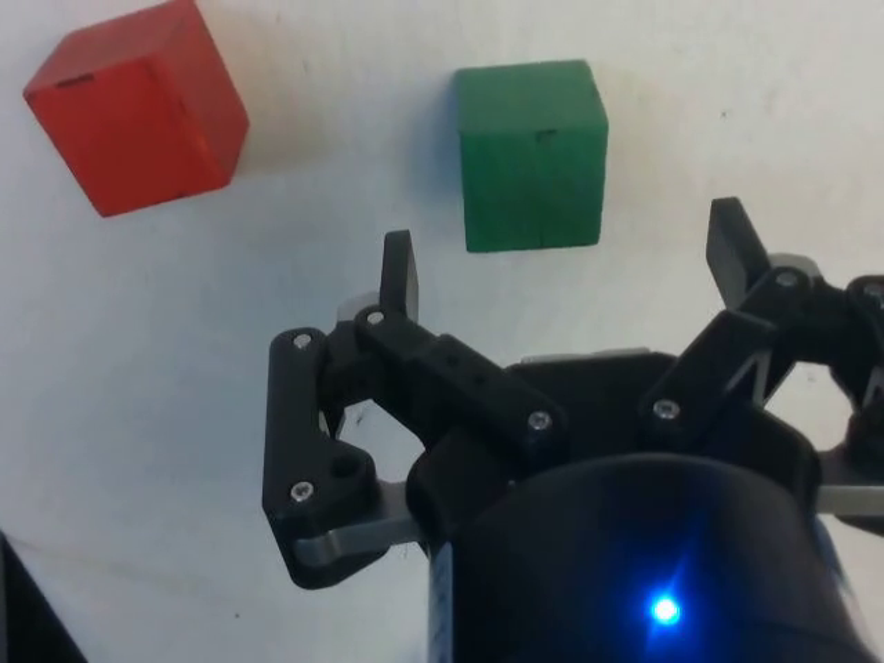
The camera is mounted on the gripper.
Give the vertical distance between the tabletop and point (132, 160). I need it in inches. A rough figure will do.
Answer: Its height is 2 inches.
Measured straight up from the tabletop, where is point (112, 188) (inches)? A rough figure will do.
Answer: It's 2 inches up.
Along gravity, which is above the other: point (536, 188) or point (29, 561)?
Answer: Point (536, 188) is higher.
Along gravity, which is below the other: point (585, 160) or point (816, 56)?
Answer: It's point (816, 56).
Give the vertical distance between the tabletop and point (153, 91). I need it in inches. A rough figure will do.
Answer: It's 2 inches up.
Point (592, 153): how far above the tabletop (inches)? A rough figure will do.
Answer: Its height is 2 inches.
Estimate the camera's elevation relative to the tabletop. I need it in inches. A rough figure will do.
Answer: The camera is at 12 inches.
